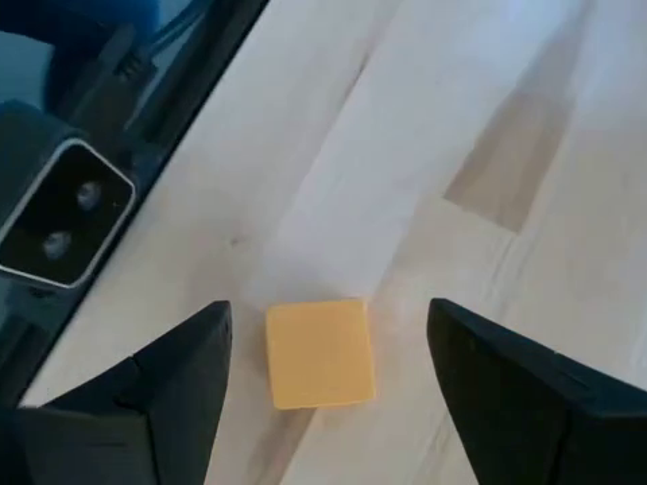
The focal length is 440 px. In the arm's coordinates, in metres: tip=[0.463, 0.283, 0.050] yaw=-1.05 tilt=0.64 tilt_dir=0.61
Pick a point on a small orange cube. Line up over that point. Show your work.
Small orange cube: pixel (320, 353)
Where the gripper would land: (333, 325)
Gap right in the picture ≈ -0.004 m
Gap up in the picture ≈ -0.008 m
Picture right, in the arm's axes = (cos(yaw), sin(yaw)) = (cos(-1.05), sin(-1.05)) = (0.498, -0.867)
Picture up, in the arm's axes = (-sin(yaw), cos(yaw)) = (0.867, 0.498)
Move = gap right × picture right + gap up × picture up = -0.004 × (0.498, -0.867) + (-0.008) × (0.867, 0.498) = (-0.009, -0.001) m
New position = tip + move = (0.463, 0.283) + (-0.009, -0.001) = (0.454, 0.282) m
Distance to move = √((-0.009)² + (-0.001)²) = 0.009 m
Already lined up (within 0.02 m)? 0.009 < 0.02, so yes
